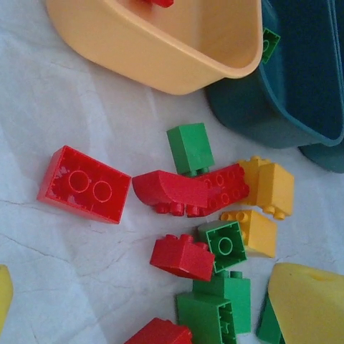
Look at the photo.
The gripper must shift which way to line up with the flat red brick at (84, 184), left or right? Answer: left
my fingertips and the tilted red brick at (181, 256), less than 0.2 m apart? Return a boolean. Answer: true
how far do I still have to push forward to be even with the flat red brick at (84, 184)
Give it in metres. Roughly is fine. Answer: 0.08 m
